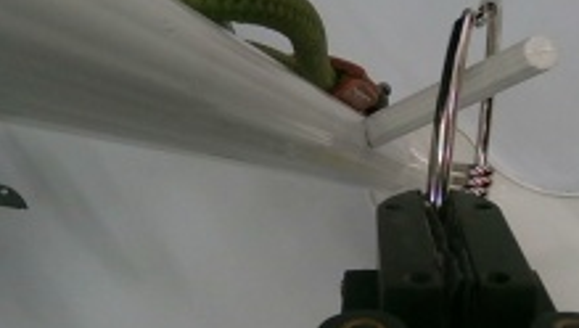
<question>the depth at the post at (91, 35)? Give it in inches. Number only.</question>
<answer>2.4</answer>
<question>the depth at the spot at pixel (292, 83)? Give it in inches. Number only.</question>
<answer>4.1</answer>
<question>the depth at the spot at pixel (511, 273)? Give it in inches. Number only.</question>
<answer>3.0</answer>
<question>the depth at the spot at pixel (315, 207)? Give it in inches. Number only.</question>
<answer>11.6</answer>
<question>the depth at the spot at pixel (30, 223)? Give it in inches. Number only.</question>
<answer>14.6</answer>
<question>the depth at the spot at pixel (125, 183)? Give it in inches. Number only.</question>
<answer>13.6</answer>
